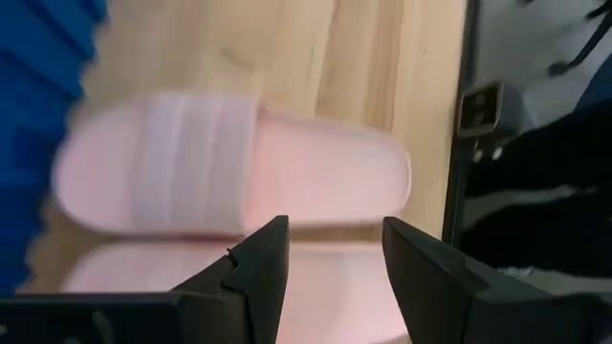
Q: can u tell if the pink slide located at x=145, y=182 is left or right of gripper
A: left
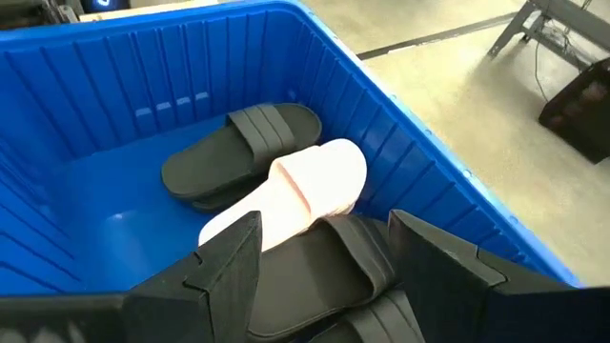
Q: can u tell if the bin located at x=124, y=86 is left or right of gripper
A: left
